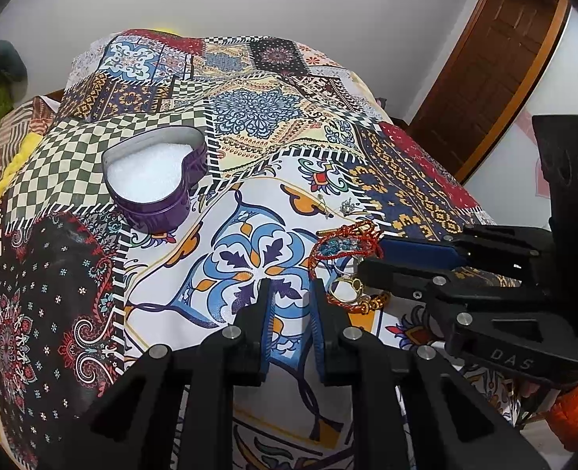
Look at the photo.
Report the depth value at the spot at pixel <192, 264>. ~14.1 cm
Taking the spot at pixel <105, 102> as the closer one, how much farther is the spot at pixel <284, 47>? ~30.9 cm
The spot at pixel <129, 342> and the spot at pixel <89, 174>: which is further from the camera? the spot at pixel <89, 174>
